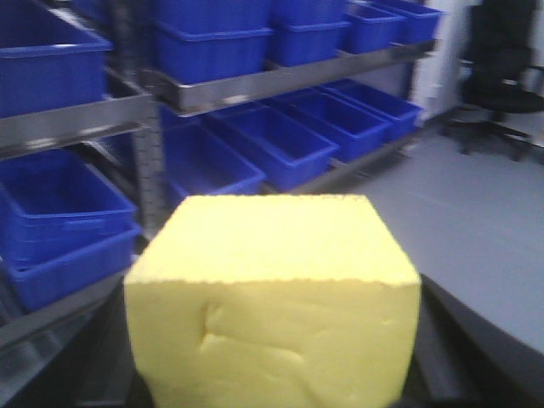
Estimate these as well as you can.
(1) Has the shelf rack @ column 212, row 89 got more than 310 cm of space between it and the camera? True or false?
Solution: false
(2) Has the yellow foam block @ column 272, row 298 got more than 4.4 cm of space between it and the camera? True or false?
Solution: true
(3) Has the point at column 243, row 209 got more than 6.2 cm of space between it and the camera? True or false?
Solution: true
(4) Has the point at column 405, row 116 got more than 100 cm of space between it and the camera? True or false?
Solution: true
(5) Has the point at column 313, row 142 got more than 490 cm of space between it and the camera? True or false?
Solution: false
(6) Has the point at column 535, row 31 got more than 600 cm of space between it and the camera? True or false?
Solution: false
